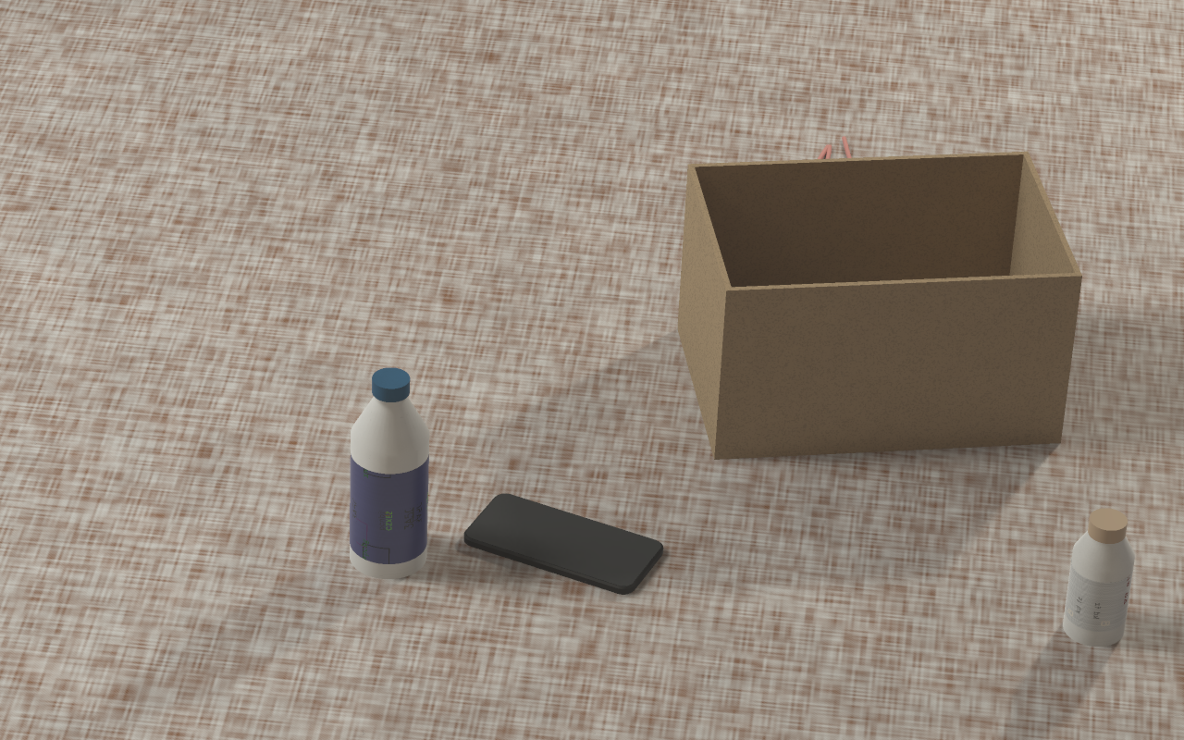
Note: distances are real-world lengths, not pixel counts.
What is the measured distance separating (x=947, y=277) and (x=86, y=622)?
85.8cm

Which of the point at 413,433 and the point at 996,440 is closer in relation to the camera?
the point at 413,433

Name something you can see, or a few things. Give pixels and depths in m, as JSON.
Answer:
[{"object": "phone", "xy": [563, 543], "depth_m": 3.330}]

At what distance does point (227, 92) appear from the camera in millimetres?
3921

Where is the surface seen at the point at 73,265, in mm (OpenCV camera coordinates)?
(-463, -94, 3659)

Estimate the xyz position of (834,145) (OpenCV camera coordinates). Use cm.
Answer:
(23.1, -21.3, 388.6)

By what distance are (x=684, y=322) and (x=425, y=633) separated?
0.468m

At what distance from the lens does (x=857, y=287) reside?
337.2cm

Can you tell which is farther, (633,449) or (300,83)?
(300,83)

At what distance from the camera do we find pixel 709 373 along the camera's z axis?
3.453 m

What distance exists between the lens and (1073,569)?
323.8 cm

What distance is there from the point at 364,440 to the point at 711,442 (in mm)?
362

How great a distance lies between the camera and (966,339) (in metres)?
3.416

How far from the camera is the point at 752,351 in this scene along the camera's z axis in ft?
11.132

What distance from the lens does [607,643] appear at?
323.7cm

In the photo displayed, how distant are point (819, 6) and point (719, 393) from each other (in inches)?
31.69

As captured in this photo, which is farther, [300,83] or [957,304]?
[300,83]

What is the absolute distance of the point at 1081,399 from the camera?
11.643ft
